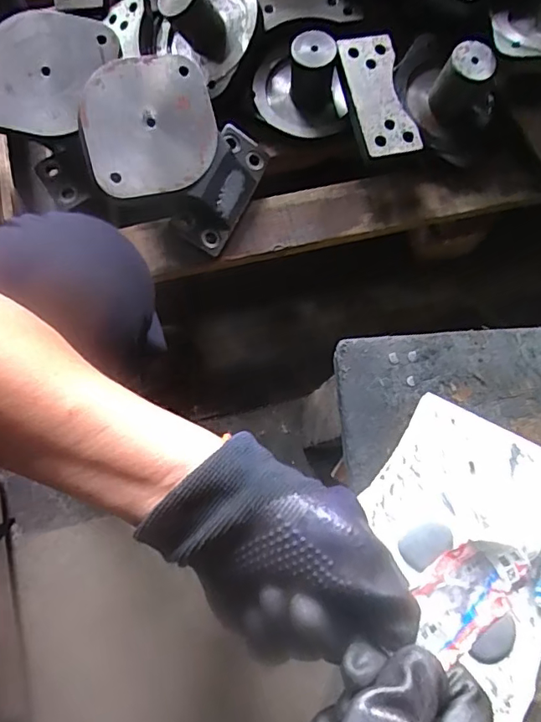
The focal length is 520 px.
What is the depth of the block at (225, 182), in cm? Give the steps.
Opposite edges: (252, 139), (190, 244)
True span: about 12.8 cm
Span in the image = sqrt((252 - 190)^2 + (244 - 139)^2) = 122 px
Depth = focal length * true span / span in the image = 520 * 12.8 / 122 = 54.6 cm
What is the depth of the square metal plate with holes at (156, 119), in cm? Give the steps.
Opposite edges: (148, 56), (148, 196)
True span: about 13.1 cm
Span in the image = 196 - 56 = 140 px
Depth = focal length * true span / span in the image = 520 * 13.1 / 140 = 48.7 cm
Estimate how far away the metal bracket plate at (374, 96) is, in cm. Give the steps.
Opposite edges: (360, 37), (396, 155)
True span: about 12.7 cm
Span in the image = sqrt((396 - 360)^2 + (155 - 37)^2) = 123 px
Depth = focal length * true span / span in the image = 520 * 12.7 / 123 = 53.7 cm
